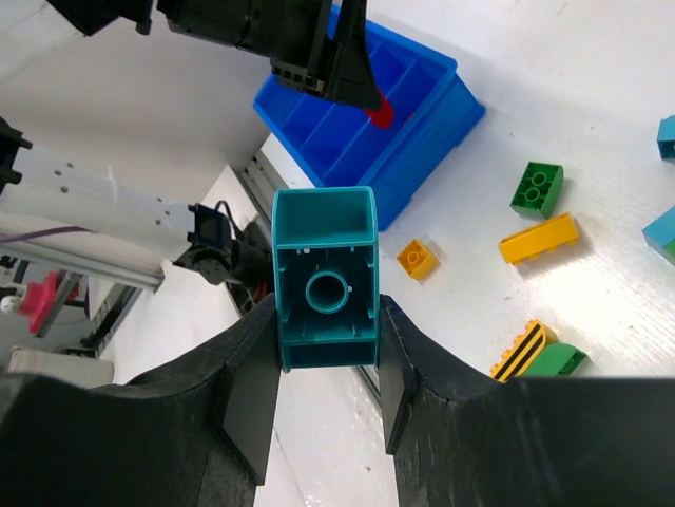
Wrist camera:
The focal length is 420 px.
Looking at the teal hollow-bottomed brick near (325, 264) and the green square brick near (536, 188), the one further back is the green square brick.
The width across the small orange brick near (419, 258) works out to 38 mm.
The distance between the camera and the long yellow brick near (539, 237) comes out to 355 mm.
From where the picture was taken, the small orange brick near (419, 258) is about 445 mm away.
